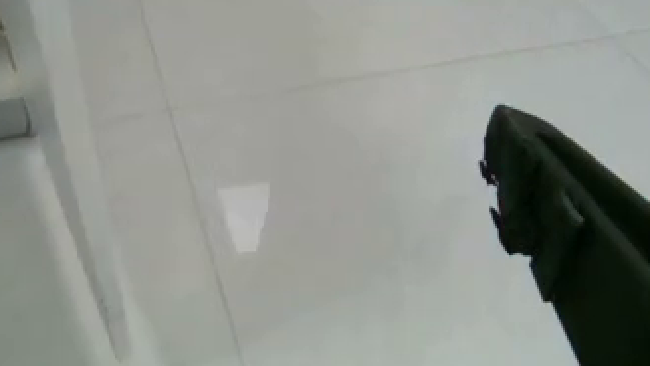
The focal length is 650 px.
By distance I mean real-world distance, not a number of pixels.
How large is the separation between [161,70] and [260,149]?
217 mm

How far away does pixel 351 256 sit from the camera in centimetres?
86.9

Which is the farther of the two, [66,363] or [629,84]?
[629,84]

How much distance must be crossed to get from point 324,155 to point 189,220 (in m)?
0.222

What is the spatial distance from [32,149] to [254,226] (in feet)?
1.107

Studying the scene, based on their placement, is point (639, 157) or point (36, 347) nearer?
point (36, 347)

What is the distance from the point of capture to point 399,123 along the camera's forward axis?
1007mm

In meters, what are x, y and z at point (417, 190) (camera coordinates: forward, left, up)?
(0.945, -0.122, -0.010)

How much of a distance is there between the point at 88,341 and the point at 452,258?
0.475 m

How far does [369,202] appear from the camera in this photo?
92.1 cm

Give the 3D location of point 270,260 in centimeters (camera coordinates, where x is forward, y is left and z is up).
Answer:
(84.3, 7.3, -9.9)

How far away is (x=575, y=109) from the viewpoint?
1089 millimetres

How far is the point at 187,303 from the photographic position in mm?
790

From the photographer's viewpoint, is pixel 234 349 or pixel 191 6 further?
pixel 191 6

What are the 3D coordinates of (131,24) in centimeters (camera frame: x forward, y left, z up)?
(104.2, 32.6, 26.8)

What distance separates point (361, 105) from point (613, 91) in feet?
1.353

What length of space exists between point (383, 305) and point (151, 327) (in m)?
0.286

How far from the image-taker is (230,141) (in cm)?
93.9

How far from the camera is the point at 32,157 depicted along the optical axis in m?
0.860

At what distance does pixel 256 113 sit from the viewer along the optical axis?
97.5cm

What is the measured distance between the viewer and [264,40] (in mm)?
1065
